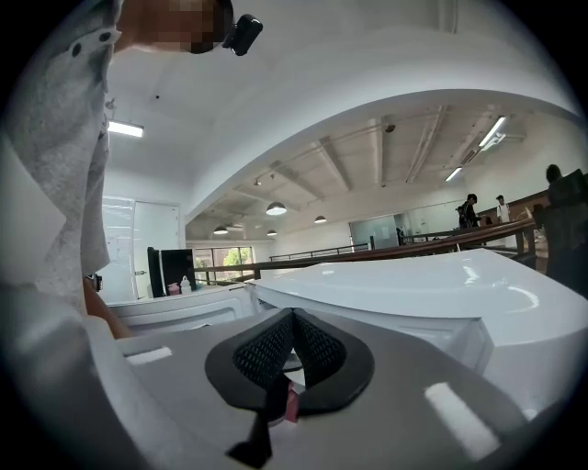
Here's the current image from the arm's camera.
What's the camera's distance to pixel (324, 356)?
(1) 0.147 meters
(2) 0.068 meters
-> (2) 0.068 meters
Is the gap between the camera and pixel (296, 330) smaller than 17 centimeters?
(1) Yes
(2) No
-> (1) Yes
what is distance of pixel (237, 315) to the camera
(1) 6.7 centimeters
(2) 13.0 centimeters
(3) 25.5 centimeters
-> (3) 25.5 centimeters
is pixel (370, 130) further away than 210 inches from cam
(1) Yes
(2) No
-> (2) No
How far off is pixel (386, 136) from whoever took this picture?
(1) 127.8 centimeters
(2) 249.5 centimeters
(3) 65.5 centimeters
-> (2) 249.5 centimeters
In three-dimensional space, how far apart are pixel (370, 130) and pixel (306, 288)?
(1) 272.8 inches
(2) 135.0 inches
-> (2) 135.0 inches
